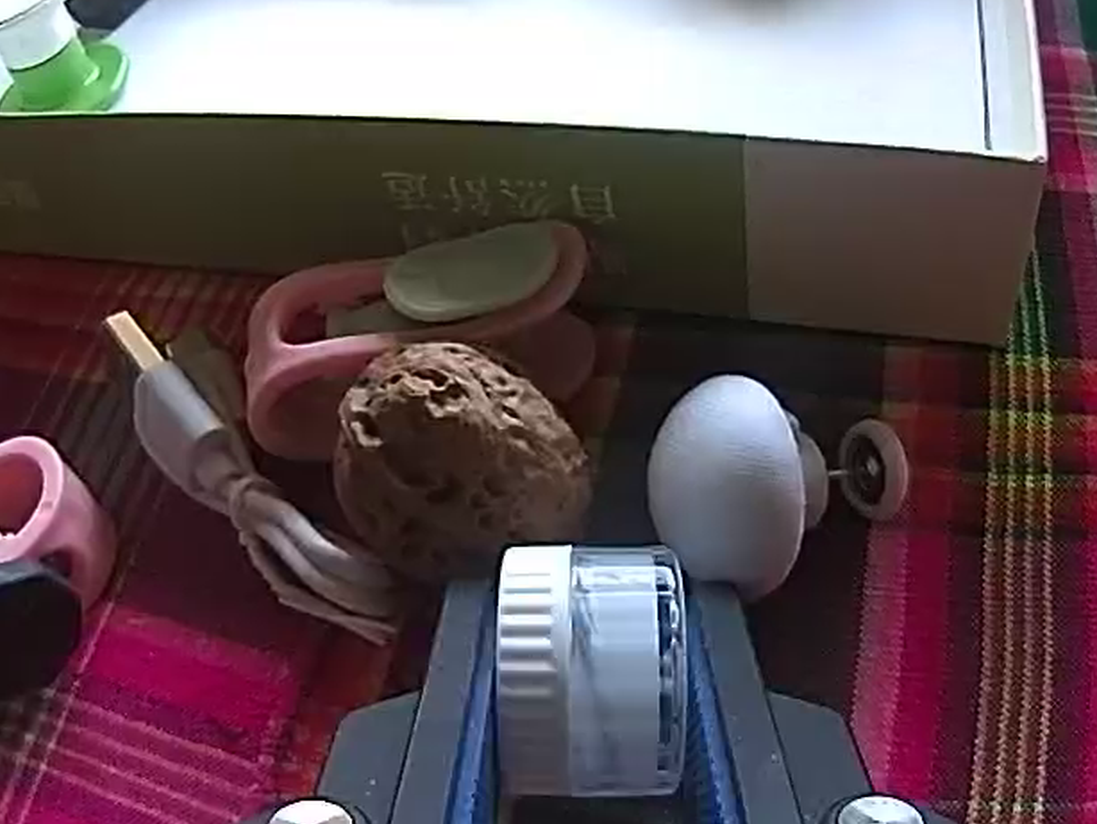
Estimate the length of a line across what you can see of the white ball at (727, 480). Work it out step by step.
Physical size ≈ 1.9 cm
Endpoints: (654, 443), (809, 523)
Size in the image = √((809 - 654)² + (523 - 443)²) = 174 px
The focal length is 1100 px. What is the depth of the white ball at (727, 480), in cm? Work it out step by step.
Distance = focal length × physical size / size in the image = 1100 × 1.9 / 174 = 12.0 cm
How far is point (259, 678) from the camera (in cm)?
13.1
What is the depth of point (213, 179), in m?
0.157
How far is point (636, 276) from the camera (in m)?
0.151
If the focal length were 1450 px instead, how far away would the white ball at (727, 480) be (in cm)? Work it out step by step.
Distance = focal length × physical size / size in the image = 1450 × 1.9 / 174 = 15.8 cm
